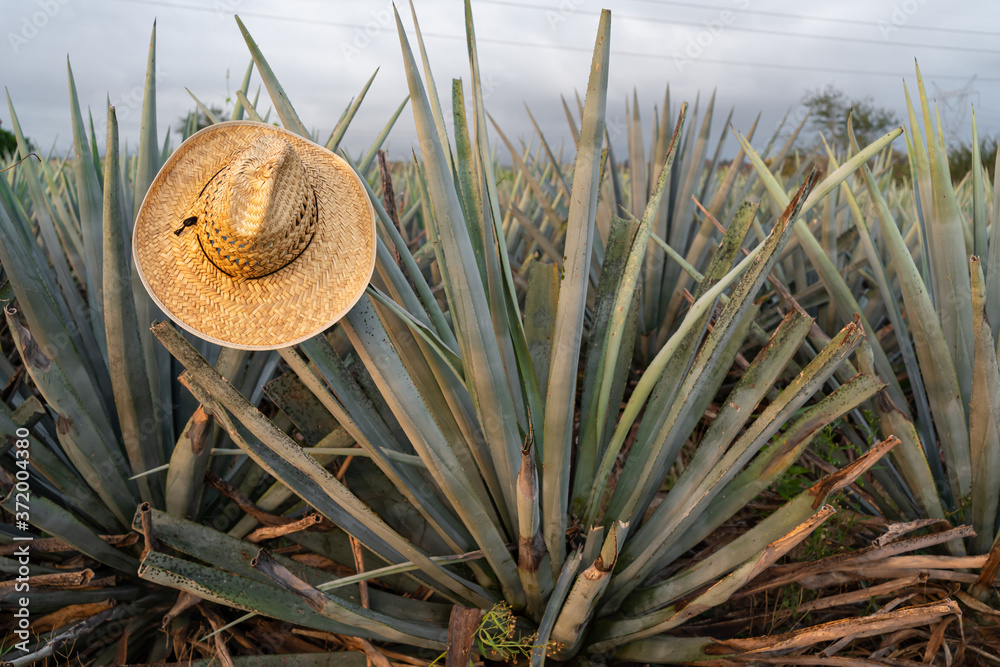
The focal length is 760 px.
Checking the agave leaf at pixel (574, 302) against the surface at (863, 567), the farther from the camera turns out to be the surface at (863, 567).
The real-world distance between the agave leaf at pixel (574, 302) and the hat crown at pixel (258, 210) is approximately 49cm.
In terms of distance to the camera, between the hat crown and the surface at (118, 482) the larger belongs to the surface at (118, 482).
Relative to the camera, the surface at (954, 295) sits at a depth of 159cm.
The straw hat sits 114cm from the camera.
